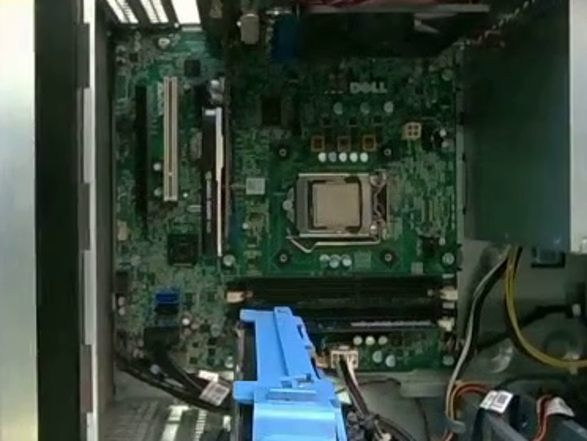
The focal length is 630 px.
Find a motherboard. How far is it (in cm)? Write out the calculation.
Position in the image: (294, 184)
Endpoints: (115, 200), (456, 200)
Apparent span = 456 − 115 = 341 px
Actual span ≈ 24.3 cm
Distance = focal length × actual span ÷ apparent span = 630 × 24.3 ÷ 341 = 44.9 cm
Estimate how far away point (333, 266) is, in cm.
44.0
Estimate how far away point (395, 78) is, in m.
0.445
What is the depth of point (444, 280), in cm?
44.1
